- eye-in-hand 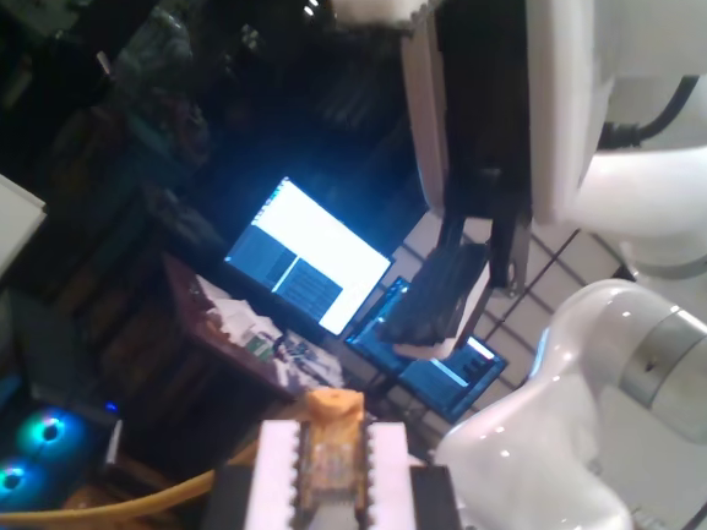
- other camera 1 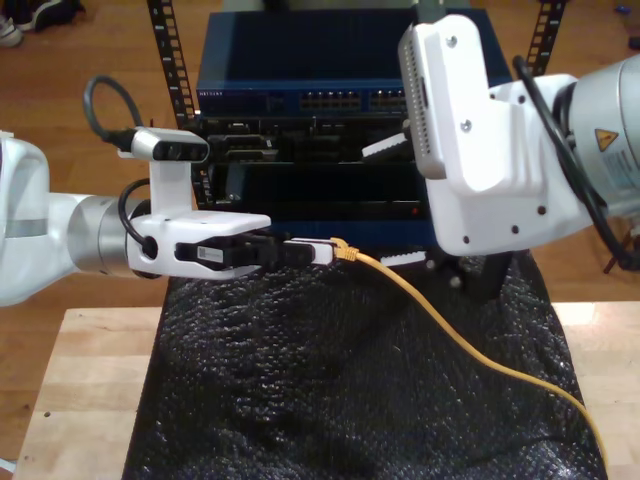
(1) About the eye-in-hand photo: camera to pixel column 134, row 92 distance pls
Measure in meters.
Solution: Approximately 2.83 metres
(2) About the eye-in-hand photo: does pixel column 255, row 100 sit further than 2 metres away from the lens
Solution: Yes
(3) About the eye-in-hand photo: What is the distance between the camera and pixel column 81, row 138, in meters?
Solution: Approximately 2.78 metres
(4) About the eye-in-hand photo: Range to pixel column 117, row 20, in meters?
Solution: Approximately 2.71 metres
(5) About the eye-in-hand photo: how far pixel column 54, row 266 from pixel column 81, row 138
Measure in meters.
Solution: Approximately 0.49 metres
